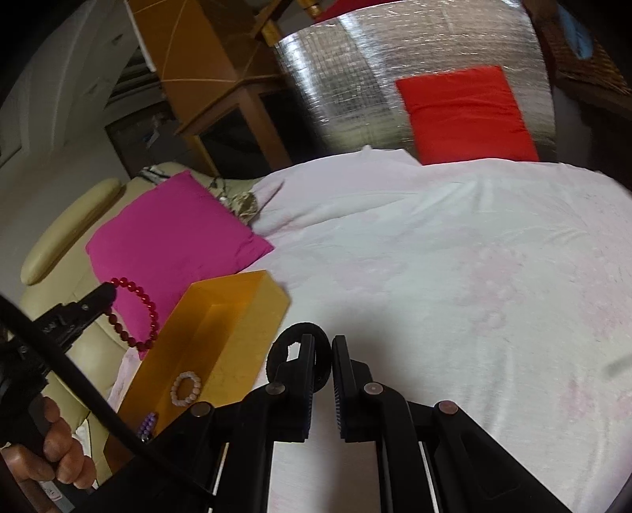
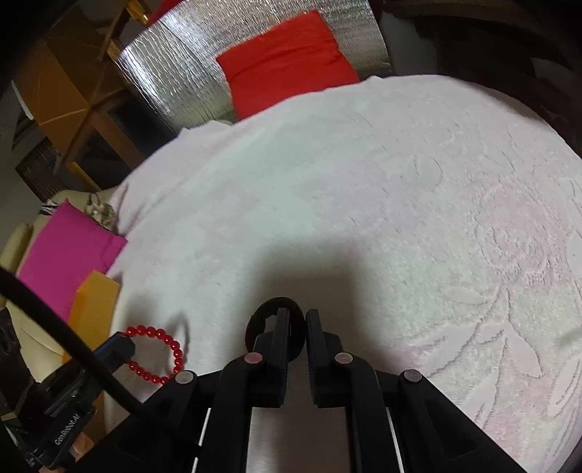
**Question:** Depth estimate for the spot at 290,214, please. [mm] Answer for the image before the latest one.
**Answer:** 569 mm

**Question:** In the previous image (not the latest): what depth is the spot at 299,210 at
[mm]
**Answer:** 558 mm

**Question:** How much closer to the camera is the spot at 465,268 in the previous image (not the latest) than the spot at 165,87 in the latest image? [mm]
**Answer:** 360 mm

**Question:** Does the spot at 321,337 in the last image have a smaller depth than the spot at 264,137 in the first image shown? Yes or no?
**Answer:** yes

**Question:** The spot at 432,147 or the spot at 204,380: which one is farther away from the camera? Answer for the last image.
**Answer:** the spot at 432,147

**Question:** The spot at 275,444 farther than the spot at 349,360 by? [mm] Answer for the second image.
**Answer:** 35 mm

